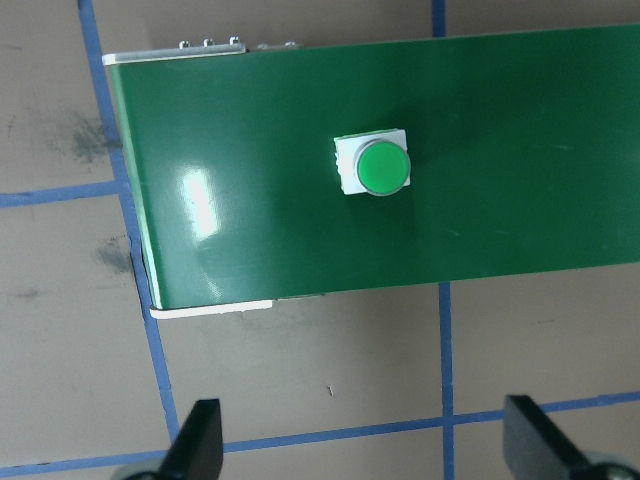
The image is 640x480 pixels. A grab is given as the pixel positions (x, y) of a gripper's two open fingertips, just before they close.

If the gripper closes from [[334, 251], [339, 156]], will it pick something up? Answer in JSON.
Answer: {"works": false, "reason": "finger_hits_object"}

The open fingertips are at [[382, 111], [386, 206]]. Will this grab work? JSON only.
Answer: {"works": true}

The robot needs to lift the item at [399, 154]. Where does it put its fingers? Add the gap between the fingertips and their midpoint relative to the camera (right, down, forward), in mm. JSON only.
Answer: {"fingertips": [[370, 209], [375, 110]], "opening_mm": 58, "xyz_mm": [28, -45, 274]}

